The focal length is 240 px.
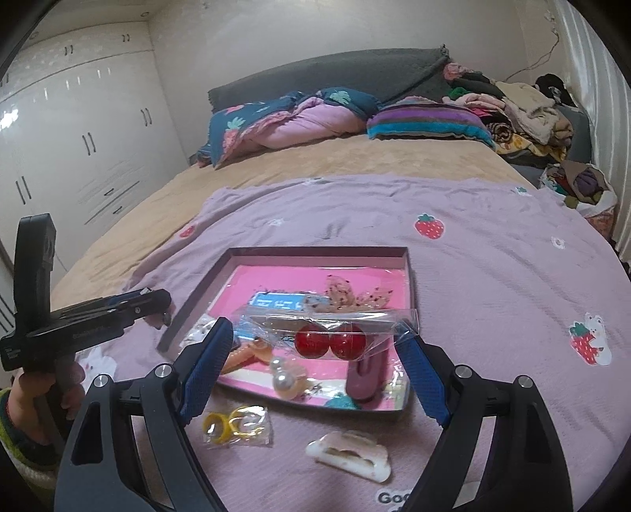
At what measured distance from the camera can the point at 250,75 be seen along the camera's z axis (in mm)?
1750

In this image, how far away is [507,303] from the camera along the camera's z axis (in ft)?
0.786

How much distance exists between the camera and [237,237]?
1.643 feet

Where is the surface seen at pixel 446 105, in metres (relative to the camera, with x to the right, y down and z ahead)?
(0.656, -0.758, 0.880)

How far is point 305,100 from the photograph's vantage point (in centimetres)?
116.8

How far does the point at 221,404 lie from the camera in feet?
0.735

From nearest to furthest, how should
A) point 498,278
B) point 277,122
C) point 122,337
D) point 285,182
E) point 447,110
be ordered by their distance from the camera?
point 498,278
point 122,337
point 285,182
point 447,110
point 277,122

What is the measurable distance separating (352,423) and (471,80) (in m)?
1.945

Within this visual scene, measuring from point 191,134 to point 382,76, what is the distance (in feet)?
6.930

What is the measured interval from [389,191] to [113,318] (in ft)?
1.831

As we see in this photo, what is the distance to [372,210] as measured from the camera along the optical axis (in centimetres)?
48.3

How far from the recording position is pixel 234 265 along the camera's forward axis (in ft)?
1.400

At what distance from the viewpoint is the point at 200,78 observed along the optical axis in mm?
1812

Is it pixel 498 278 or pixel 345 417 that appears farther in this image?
pixel 498 278

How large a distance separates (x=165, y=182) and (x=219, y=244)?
2.421 metres

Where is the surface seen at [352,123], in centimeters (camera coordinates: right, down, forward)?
(20.7, -71.1, 112.1)

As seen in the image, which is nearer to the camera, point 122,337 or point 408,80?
point 122,337

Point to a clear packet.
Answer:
(327, 321)
